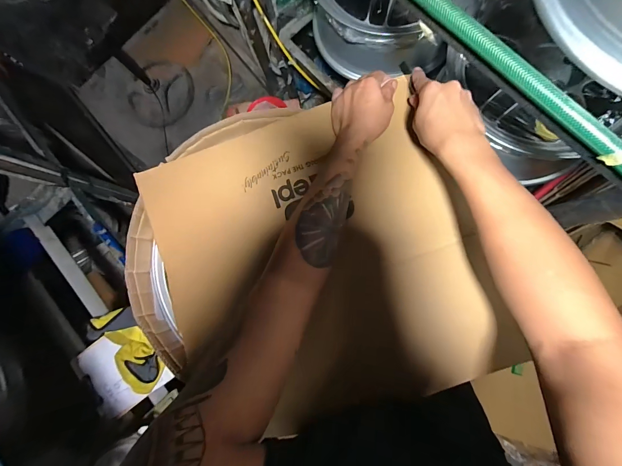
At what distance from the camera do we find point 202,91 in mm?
1868

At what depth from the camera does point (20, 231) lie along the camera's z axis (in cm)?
107.6

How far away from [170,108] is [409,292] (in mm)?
1987

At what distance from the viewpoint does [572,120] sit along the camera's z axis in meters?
0.37

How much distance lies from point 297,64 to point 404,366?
38.04 inches

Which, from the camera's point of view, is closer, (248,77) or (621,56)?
(621,56)

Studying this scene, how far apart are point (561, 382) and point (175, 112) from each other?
2.15 m

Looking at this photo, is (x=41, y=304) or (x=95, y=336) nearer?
(x=95, y=336)

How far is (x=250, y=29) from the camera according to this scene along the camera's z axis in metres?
1.13

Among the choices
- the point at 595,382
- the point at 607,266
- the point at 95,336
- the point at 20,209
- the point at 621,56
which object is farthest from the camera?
the point at 607,266

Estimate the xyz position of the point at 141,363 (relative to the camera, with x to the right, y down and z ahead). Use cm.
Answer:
(-51.3, 39.7, 90.9)

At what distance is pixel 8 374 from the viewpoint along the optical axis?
1.03 metres

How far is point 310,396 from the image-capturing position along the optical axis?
1.430 feet

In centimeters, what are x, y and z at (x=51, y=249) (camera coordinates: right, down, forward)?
(-89.4, 5.7, 103.4)

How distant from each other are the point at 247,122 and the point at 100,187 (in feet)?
3.29

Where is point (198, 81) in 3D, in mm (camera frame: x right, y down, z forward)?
(-698, -944, 1862)

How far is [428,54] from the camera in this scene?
89.5 centimetres

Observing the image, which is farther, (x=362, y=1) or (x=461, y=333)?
(x=362, y=1)

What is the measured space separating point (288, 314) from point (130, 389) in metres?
0.87

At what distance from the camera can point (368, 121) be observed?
432mm

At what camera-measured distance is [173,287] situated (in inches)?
20.22

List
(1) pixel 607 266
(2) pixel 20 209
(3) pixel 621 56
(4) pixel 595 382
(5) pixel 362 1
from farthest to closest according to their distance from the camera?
1. (1) pixel 607 266
2. (2) pixel 20 209
3. (5) pixel 362 1
4. (3) pixel 621 56
5. (4) pixel 595 382

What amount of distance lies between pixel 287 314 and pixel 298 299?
0.078 ft
